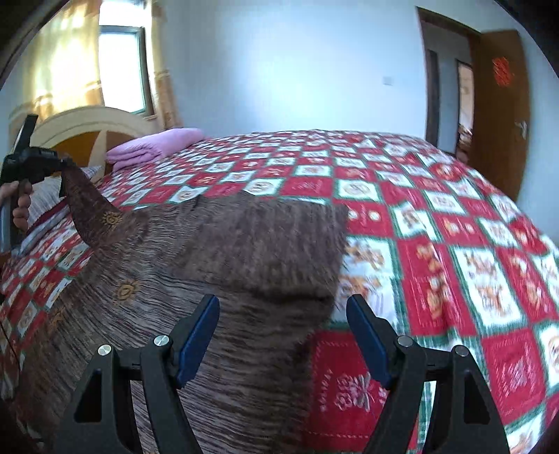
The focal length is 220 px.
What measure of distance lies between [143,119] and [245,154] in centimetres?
128.0

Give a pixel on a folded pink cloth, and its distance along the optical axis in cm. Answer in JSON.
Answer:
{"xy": [154, 145], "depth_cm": 91.8}

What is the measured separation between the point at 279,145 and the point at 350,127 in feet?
4.63

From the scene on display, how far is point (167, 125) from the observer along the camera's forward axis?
1464mm

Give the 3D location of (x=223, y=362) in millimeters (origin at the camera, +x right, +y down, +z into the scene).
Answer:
(-46, 96, 145)

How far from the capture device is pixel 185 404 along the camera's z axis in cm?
11.3

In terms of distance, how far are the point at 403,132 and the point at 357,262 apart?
2.18m

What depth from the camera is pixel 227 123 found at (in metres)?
1.94

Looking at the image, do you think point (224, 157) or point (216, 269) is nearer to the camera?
point (216, 269)

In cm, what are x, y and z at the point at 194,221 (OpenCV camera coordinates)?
(-14.2, -3.0, 32.9)

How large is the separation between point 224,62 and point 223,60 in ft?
0.07

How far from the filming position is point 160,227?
34.0cm

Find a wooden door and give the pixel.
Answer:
(499, 115)

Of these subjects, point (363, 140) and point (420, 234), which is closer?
point (420, 234)

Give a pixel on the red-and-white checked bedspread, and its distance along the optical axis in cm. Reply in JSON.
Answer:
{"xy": [454, 217], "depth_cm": 29.0}

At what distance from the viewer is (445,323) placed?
142 mm

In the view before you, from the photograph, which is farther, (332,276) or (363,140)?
(363,140)

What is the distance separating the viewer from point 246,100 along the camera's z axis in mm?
1780

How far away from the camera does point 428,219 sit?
29.3 centimetres

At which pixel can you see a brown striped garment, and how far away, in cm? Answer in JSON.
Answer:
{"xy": [224, 265], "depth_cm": 23.8}

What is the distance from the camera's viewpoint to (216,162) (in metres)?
0.67
